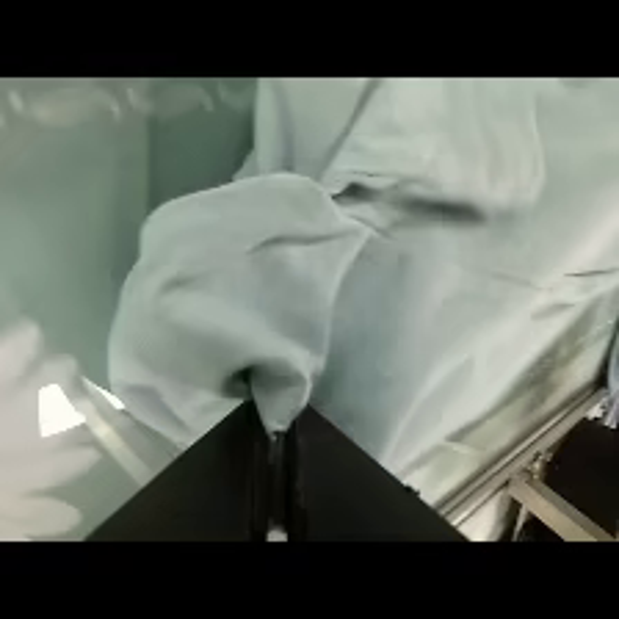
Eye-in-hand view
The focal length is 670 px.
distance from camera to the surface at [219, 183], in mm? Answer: 233 millimetres
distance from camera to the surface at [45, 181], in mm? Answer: 188 millimetres
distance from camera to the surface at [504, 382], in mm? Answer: 489 millimetres
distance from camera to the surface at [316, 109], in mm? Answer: 248 millimetres
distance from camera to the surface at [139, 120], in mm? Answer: 202 millimetres
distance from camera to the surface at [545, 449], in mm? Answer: 581 millimetres
